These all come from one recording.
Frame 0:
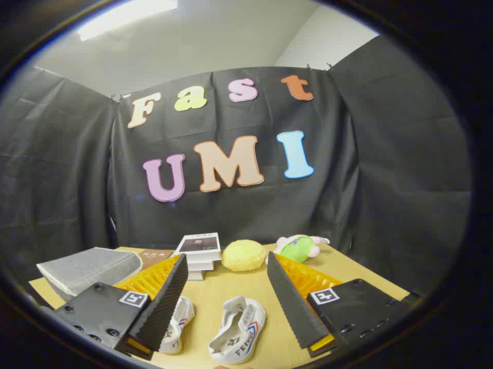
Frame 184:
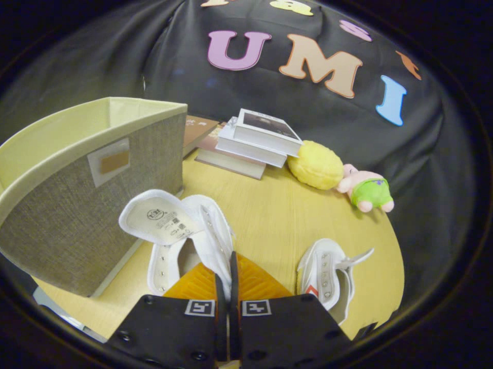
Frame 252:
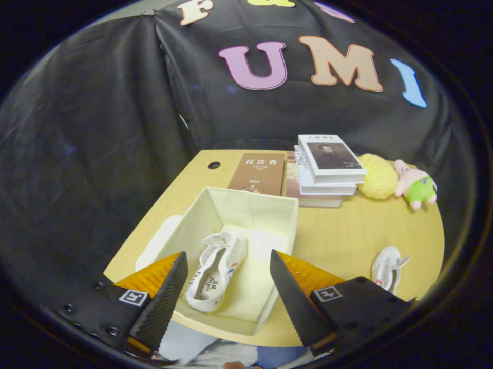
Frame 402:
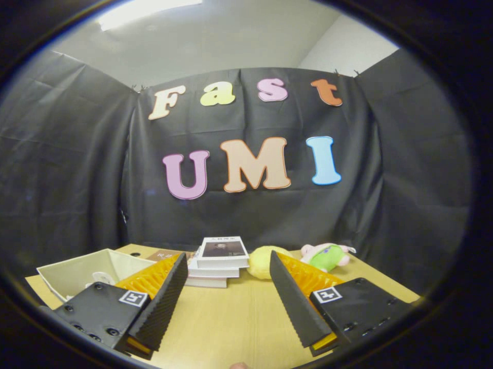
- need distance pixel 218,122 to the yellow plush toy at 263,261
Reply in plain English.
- distance from pixel 218,122 to the yellow plush toy at 263,261 is roughly 929 mm
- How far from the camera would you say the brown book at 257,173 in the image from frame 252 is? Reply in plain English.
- From where the picture was taken, the brown book at 257,173 in the image from frame 252 is about 578 mm away.
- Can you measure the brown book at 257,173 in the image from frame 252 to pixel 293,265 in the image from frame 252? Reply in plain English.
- The segment joining the brown book at 257,173 in the image from frame 252 and pixel 293,265 in the image from frame 252 has a length of 481 mm.
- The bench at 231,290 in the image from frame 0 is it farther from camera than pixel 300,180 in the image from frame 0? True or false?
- False
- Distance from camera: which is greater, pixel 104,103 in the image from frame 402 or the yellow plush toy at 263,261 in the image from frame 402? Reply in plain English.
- Out of pixel 104,103 in the image from frame 402 and the yellow plush toy at 263,261 in the image from frame 402, the one further from the camera is pixel 104,103 in the image from frame 402.
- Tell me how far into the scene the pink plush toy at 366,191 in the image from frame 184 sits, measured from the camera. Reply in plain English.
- The depth of the pink plush toy at 366,191 in the image from frame 184 is 381 mm.
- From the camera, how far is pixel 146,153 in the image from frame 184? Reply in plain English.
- The image puts pixel 146,153 in the image from frame 184 at a depth of 145 mm.
